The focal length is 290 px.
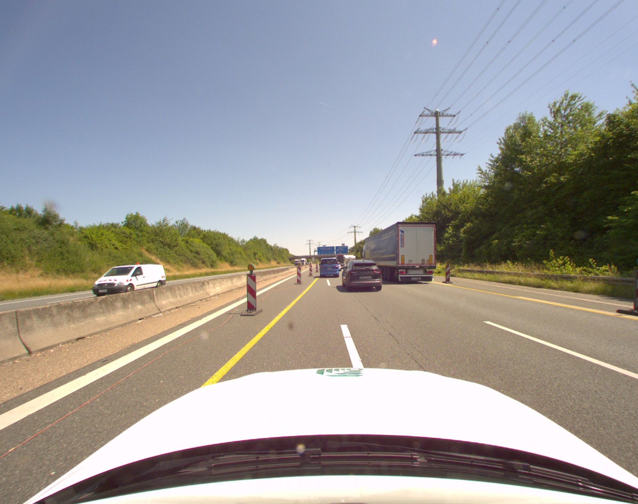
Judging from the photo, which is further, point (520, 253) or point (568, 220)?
point (520, 253)

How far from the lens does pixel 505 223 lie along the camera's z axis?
25994 mm

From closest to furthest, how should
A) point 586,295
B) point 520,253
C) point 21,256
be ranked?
point 586,295
point 520,253
point 21,256

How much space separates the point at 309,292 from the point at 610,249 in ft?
55.9

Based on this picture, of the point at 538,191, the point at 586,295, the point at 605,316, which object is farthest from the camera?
the point at 538,191

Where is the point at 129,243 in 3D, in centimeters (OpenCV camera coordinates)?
(-2855, -124, 4568)

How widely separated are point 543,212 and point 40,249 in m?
47.2

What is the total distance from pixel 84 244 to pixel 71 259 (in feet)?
29.9

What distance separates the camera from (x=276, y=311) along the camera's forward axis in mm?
8918

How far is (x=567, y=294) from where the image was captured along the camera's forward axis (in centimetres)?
1135

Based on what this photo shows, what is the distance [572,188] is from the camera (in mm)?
19414

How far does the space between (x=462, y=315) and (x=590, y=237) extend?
691 inches

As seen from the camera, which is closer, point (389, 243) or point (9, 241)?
point (389, 243)

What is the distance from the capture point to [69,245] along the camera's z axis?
34.0 metres

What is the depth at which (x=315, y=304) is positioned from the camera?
33.6 ft

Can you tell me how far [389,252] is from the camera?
20.8 metres

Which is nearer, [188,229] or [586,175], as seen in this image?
[586,175]

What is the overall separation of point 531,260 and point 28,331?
86.7 feet

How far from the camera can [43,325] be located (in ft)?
18.9

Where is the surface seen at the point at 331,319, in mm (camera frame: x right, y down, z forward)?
(364, 1766, 7571)

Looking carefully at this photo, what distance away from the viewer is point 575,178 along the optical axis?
19389 mm

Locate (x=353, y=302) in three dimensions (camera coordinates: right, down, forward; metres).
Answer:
(1.30, 1.83, 10.55)

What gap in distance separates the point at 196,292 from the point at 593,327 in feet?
41.8
